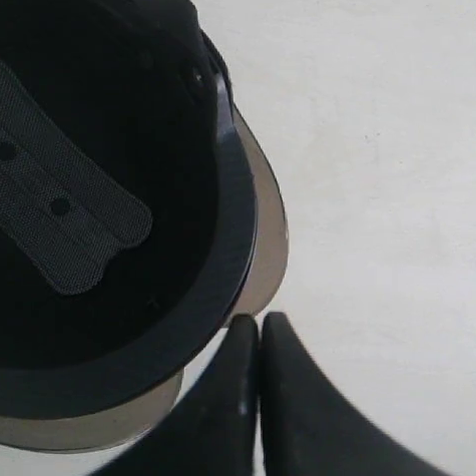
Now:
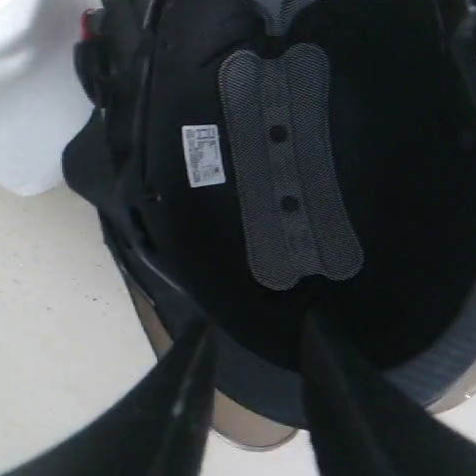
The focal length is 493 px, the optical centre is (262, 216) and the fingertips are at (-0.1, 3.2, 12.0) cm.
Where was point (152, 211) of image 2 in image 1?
out of view
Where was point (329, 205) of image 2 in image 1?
[95, 183]
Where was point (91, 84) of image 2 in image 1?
out of view
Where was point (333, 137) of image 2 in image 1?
[58, 122]
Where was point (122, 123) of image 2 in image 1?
out of view
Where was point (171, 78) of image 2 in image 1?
out of view
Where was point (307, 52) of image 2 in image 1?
out of view
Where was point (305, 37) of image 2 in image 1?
out of view
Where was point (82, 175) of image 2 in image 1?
out of view
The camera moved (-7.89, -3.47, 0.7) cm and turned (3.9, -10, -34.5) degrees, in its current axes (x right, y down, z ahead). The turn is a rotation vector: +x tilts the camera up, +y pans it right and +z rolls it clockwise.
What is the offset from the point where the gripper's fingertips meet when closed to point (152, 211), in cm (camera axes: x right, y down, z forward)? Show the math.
In image 1: out of view, so can't triangulate
Estimated depth ≈ 25.8 cm
Right of the camera = (x − centre x) × depth ÷ focal length = (152 − 262) × 25.8 ÷ 493 = -5.8 cm
Down from the camera = (y − centre y) × depth ÷ focal length = (211 − 216) × 25.8 ÷ 493 = -0.3 cm
Offset = (right, down, depth) − fingertips = (-5.8, -0.3, 25.8) − (-0.1, 3.2, 12.0) = (-5.7, -3.5, 13.8) cm
Is that point where the fingertips would close? no
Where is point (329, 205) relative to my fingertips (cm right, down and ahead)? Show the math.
In image 1: (95, 183)
Lens distortion: small
Corrected for the turn = (95, 183) rotated by (-3.9, 10, 34.5) degrees = (218, 155)
Shift in x = 218 − 329 = -111 px
Pixels from centre = 218 − 262 = -44 px
Depth = (focal length × move right − pixels from centre × move ahead) ÷ shift = (493 × (-7.89) − (-44) × 0.7) ÷ (-111) = (-3889.77 − (-30.8)) ÷ (-111) = -3858.97 ÷ (-111) = 34.8 cm
Right of the camera = (x − centre x) × depth ÷ focal length = (329 − 262) × 34.8 ÷ 493 = 4.7 cm
Down from the camera = (y − centre y) × depth ÷ focal length = (205 − 216) × 34.8 ÷ 493 = -0.8 cm
Offset = (right, down, depth) − fingertips = (4.7, -0.8, 34.8) − (-0.1, 3.2, 12.0) = (4.8, -4.0, 22.8) cm
Is that point where the fingertips would close? no
